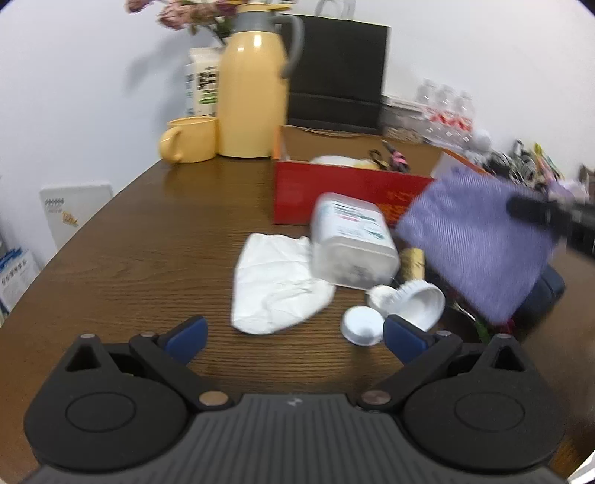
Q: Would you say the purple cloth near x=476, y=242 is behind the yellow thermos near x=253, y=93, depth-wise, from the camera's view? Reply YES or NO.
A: NO.
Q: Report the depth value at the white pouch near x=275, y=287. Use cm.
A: 20.2
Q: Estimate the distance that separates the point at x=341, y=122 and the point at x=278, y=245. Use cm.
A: 47.1
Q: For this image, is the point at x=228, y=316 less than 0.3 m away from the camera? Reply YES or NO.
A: YES.
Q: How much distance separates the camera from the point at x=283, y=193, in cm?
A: 27.9
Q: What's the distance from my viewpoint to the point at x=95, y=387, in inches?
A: 2.0
